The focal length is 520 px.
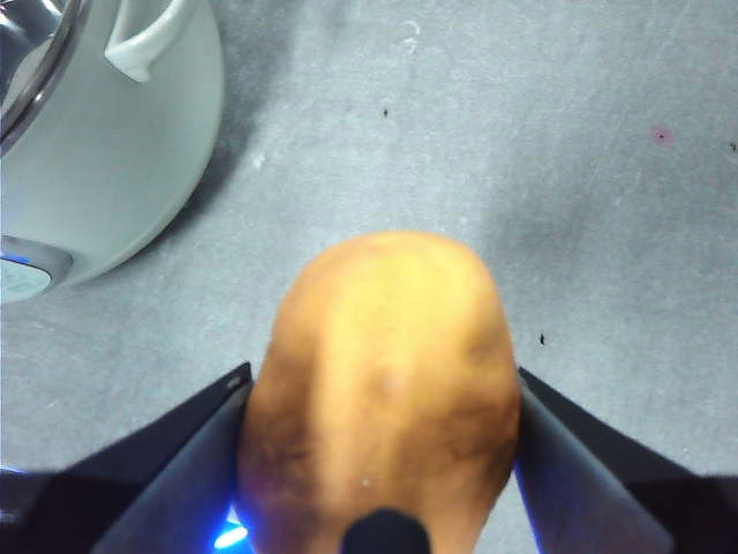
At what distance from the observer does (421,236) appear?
11.5 centimetres

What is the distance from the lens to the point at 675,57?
29.8 cm

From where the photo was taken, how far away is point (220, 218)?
13.09 inches

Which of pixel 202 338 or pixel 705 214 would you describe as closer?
pixel 705 214

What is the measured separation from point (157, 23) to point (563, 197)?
22.1 centimetres

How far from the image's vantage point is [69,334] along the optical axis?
0.338 metres

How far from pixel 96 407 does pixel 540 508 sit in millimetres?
305

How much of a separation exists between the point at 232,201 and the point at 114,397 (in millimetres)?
142

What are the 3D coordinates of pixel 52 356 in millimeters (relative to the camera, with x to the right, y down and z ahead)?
(-210, 52, 337)

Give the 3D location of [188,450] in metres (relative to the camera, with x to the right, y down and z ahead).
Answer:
(-0.033, 0.030, 0.091)

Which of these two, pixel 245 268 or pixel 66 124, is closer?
pixel 66 124

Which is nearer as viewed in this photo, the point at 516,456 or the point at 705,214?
the point at 516,456

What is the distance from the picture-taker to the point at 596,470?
85mm

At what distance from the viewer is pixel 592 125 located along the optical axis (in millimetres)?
300

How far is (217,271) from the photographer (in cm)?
32.7

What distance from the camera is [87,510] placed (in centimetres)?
6.5

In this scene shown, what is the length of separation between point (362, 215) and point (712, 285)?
195 mm

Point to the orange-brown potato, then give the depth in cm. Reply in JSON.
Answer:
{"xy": [386, 382], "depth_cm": 9.0}
